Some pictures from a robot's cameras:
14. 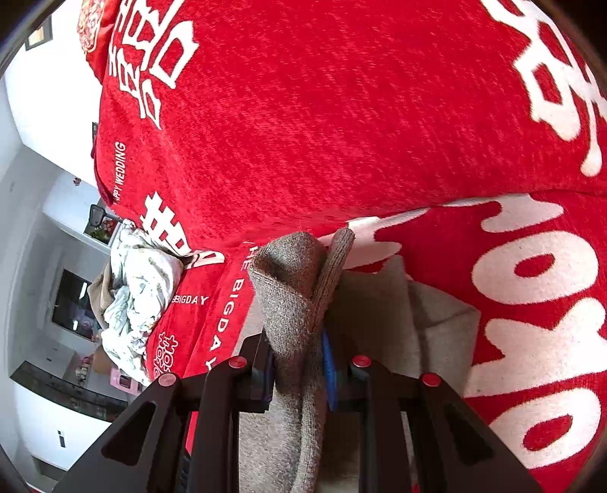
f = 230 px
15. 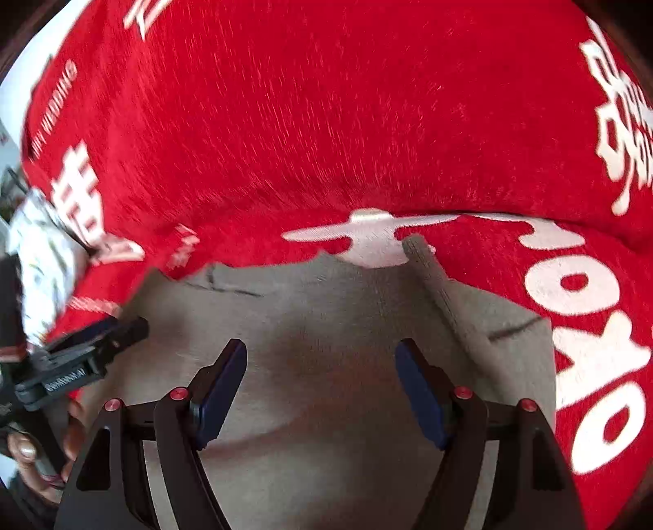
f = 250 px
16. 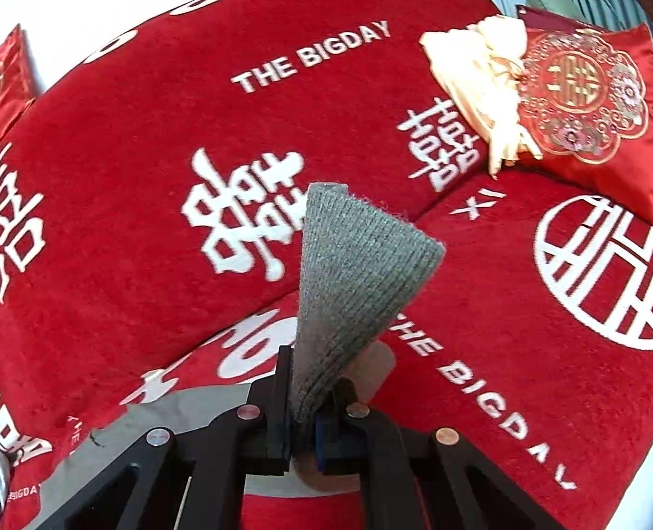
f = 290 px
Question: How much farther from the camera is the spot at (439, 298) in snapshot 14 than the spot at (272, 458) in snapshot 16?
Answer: 0.102 m

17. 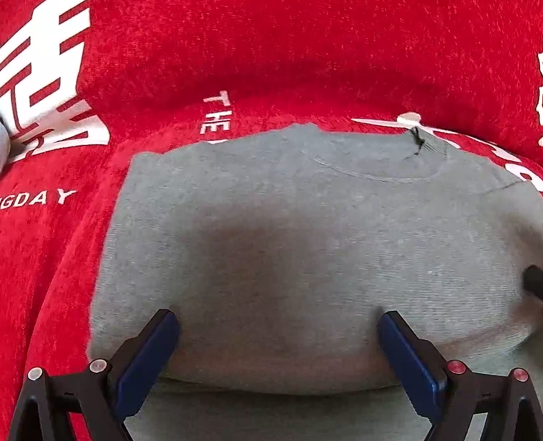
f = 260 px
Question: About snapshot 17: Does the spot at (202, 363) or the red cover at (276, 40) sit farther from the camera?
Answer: the red cover at (276, 40)

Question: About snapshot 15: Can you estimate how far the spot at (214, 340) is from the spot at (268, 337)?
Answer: 0.053 m

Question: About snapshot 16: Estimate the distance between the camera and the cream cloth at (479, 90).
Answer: 0.422 m

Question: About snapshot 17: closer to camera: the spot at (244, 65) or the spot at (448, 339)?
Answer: the spot at (448, 339)

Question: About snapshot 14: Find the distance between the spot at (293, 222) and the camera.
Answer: 0.301 m

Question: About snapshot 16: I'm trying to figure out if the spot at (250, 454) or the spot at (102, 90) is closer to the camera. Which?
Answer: the spot at (250, 454)

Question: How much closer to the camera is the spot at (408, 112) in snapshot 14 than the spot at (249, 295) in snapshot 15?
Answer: 0.091 m

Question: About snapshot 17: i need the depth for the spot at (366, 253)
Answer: 0.145 m

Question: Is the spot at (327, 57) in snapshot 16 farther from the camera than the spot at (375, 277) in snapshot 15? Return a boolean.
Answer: true

